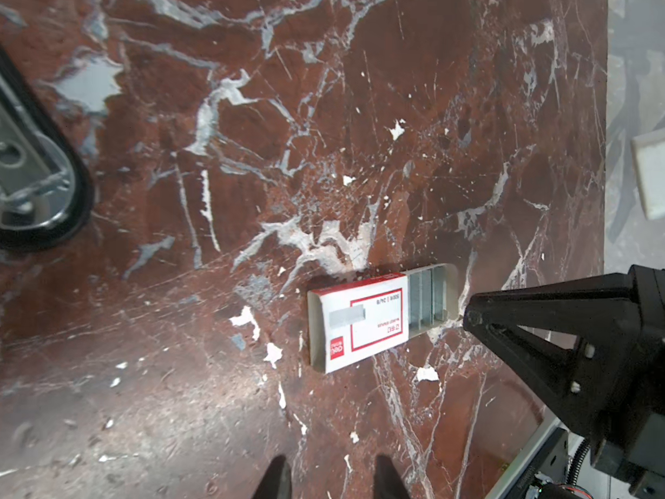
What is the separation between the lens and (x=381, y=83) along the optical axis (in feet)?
0.704

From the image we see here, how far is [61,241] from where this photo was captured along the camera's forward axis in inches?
4.70

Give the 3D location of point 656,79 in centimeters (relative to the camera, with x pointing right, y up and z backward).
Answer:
(41.0, 19.9, -47.2)

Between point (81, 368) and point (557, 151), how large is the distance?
0.431 m

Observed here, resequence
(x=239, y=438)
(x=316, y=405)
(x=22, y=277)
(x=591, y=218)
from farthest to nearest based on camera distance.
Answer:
(x=591, y=218)
(x=316, y=405)
(x=239, y=438)
(x=22, y=277)

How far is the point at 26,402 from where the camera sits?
0.119 m

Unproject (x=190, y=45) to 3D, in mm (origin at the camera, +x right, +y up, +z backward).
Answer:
(-56, 75, -148)

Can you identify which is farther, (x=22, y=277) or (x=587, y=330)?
(x=587, y=330)

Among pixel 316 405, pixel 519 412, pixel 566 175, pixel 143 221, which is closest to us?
pixel 143 221

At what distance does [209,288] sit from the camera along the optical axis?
15.6cm

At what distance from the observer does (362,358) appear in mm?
202

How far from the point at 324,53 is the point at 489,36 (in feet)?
0.555

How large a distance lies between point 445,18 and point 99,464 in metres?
0.296

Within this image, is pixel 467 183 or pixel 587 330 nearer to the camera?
pixel 587 330

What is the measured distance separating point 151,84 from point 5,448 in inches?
4.98

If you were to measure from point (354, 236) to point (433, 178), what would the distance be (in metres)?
0.081

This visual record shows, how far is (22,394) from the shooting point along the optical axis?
0.386ft

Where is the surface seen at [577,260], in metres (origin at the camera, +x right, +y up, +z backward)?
(0.296, -0.013, -0.441)

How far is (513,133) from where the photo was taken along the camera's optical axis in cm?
32.0

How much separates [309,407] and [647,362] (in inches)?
6.21

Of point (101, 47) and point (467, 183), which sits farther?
point (467, 183)

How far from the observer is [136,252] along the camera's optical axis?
13.8 centimetres

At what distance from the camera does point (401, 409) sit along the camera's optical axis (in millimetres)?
244
